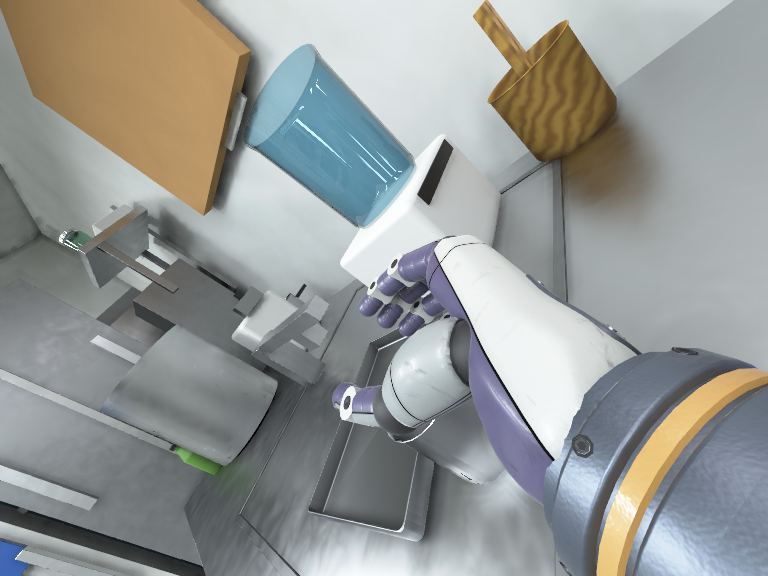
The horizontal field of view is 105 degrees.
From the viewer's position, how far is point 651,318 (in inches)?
11.99

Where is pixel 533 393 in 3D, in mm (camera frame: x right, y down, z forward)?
(35, 25, 70)

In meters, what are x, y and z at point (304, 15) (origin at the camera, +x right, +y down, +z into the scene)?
(-0.218, -0.748, 0.819)

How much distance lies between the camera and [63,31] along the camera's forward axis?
3.337ft

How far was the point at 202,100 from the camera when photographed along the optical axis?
1.035 m

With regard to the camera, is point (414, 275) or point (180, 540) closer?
point (414, 275)

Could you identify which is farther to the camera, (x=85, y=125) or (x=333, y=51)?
(x=85, y=125)

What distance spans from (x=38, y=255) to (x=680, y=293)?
421.5 cm

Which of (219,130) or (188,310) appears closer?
(219,130)

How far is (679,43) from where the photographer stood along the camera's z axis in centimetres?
55.6

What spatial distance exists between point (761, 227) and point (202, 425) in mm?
1425

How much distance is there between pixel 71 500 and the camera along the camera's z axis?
1.173 meters

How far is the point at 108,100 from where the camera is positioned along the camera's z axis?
1.180 metres

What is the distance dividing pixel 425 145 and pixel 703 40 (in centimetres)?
62.0

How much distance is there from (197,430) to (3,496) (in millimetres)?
782

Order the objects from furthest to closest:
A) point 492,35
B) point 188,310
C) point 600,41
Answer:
point 188,310 → point 600,41 → point 492,35

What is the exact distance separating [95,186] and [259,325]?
160.3cm

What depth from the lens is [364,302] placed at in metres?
0.203

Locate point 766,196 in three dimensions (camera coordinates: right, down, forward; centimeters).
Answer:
(37.2, -8.9, 29.0)

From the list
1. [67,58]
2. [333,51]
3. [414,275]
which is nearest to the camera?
[414,275]

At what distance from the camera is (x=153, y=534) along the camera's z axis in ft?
4.266

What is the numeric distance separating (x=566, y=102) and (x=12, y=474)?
2098mm

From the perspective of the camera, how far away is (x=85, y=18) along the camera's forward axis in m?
0.955
